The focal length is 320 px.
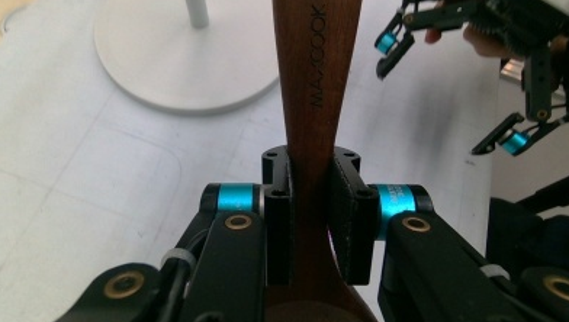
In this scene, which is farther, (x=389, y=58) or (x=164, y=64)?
(x=164, y=64)

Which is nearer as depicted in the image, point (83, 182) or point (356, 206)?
point (356, 206)

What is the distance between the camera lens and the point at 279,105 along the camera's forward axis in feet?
1.026

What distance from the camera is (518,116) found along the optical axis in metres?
0.218

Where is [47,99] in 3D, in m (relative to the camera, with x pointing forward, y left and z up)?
(0.287, 0.222, 0.058)

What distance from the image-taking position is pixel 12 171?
0.261 meters

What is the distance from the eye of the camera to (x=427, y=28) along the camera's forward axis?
0.243m

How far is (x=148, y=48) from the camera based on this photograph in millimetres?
303

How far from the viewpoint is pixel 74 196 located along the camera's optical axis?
0.853 ft

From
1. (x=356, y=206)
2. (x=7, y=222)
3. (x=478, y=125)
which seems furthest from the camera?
(x=478, y=125)

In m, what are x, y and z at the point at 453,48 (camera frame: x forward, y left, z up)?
(0.360, -0.193, 0.128)

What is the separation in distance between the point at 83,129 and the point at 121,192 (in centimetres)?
7.2

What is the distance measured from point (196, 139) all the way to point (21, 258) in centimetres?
16.4

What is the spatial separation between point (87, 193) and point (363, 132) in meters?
0.256

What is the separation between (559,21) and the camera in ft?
0.650

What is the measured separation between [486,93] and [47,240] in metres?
0.442

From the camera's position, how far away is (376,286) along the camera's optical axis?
26.0 cm

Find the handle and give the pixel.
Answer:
[318, 71]
